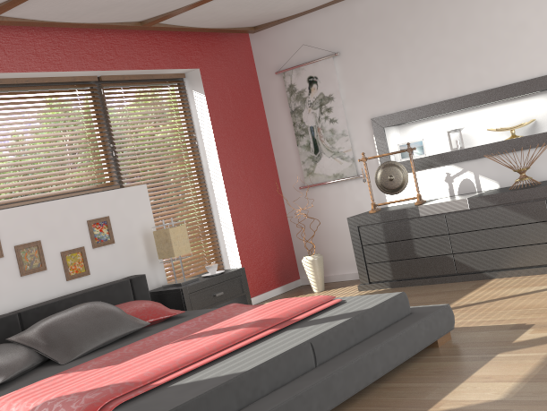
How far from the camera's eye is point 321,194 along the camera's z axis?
724 cm

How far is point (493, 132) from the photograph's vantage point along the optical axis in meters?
6.46

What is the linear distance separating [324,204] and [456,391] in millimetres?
3982

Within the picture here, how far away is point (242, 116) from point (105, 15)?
6.98ft

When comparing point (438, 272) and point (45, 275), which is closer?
point (45, 275)

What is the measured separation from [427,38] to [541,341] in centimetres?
325

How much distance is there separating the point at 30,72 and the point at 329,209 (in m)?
2.95

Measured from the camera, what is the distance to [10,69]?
17.4 ft

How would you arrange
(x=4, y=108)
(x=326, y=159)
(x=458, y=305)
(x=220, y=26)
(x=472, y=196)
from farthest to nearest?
1. (x=326, y=159)
2. (x=220, y=26)
3. (x=472, y=196)
4. (x=4, y=108)
5. (x=458, y=305)

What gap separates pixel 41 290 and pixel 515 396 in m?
3.17

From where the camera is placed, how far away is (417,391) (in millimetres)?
3459

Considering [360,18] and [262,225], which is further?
[262,225]

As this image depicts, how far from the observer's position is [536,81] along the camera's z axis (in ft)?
19.5

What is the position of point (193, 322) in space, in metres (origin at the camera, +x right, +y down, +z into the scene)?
(-0.44, 0.65, 4.38)

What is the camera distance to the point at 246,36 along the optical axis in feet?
24.4

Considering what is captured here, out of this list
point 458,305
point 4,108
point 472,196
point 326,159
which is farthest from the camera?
point 326,159

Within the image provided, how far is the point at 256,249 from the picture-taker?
7.08m

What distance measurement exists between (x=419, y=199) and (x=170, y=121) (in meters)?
2.20

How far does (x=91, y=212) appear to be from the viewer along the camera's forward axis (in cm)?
555

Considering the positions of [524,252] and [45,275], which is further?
[524,252]

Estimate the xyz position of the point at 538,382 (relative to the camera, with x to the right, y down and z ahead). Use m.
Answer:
(1.08, 0.72, 3.24)

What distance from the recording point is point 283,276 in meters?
7.33

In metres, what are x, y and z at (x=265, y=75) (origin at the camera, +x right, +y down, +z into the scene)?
(-0.08, -1.21, 7.41)
